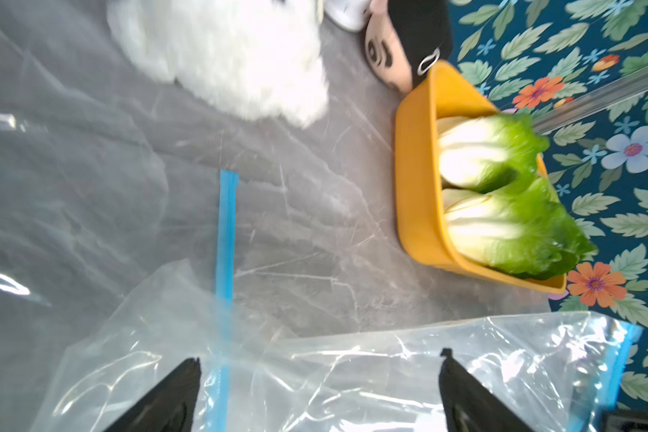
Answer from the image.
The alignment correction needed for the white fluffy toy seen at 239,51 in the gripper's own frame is 5.5 cm to the left and 11.0 cm up.
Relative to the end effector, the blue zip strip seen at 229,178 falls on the left.
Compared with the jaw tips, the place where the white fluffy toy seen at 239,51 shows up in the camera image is higher.
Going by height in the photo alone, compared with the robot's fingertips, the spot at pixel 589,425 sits lower.
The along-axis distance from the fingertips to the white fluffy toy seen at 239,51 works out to 13.1 cm.
